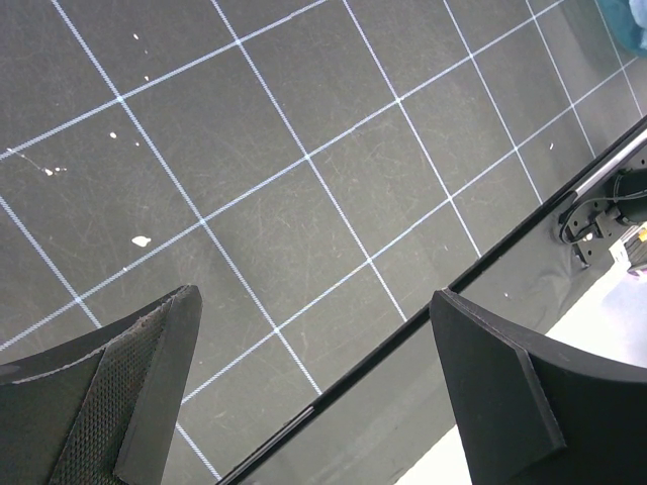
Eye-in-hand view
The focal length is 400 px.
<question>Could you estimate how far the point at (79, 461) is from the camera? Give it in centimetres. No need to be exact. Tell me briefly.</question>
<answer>The point at (79, 461) sits about 7 centimetres away.</answer>
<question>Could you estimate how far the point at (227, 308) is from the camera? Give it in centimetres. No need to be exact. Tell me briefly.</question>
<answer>The point at (227, 308) sits about 32 centimetres away.</answer>
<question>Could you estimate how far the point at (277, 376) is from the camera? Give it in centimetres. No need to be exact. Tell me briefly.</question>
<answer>The point at (277, 376) sits about 33 centimetres away.</answer>
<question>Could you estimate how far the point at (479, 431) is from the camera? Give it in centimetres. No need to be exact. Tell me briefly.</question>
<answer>The point at (479, 431) sits about 10 centimetres away.</answer>
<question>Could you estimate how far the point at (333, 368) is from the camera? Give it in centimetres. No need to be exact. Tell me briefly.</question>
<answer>The point at (333, 368) sits about 35 centimetres away.</answer>
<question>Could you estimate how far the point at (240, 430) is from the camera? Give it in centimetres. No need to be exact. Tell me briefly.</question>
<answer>The point at (240, 430) sits about 32 centimetres away.</answer>
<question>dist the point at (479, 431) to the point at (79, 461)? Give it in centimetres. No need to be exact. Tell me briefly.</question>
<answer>Straight line: 9 centimetres.</answer>
